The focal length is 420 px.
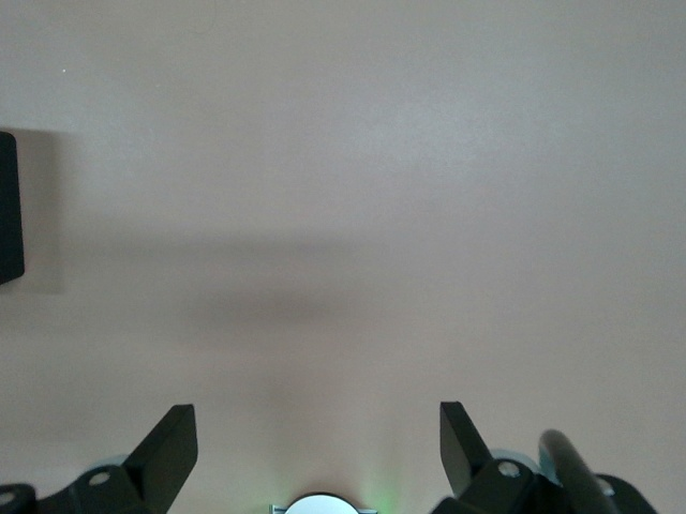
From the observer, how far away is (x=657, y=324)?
63.1 cm

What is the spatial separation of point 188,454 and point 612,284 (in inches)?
26.12

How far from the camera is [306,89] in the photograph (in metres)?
0.588

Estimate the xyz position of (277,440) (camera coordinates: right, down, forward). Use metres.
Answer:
(-0.117, 0.311, 0.704)

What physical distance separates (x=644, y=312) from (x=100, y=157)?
2.823ft

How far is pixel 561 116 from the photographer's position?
0.578 m

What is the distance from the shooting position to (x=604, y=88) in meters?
0.568

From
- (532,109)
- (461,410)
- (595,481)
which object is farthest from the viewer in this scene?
(532,109)

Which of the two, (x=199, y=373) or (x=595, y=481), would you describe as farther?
(x=199, y=373)

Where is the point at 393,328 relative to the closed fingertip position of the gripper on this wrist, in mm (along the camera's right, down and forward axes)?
(86, 50, 489)

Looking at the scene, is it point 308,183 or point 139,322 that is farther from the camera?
point 139,322

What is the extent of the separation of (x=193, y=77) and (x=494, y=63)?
42.5cm

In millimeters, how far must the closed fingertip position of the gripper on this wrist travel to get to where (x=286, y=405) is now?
564

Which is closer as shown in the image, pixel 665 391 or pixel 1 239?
pixel 1 239

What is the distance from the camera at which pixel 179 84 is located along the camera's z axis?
1.951 ft

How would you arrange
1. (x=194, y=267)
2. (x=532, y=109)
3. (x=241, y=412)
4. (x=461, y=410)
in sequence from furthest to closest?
(x=241, y=412) > (x=194, y=267) > (x=532, y=109) > (x=461, y=410)

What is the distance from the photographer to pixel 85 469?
73.6 centimetres

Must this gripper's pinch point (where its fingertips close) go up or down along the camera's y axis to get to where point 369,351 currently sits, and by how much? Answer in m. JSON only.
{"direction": "down", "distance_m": 0.089}

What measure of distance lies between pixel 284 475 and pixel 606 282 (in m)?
0.614

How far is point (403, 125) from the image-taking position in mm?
591

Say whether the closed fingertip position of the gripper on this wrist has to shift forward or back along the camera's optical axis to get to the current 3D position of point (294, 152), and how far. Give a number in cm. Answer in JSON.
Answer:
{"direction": "forward", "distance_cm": 44.3}

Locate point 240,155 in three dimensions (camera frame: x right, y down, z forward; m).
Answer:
(-0.155, -0.152, 0.611)

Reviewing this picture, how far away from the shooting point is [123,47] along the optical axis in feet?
1.932

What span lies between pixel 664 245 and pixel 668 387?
0.754ft

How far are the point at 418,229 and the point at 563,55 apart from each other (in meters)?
0.308

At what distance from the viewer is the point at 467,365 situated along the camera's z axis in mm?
659

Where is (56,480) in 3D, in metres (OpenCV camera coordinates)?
(-0.522, 0.401, 0.742)
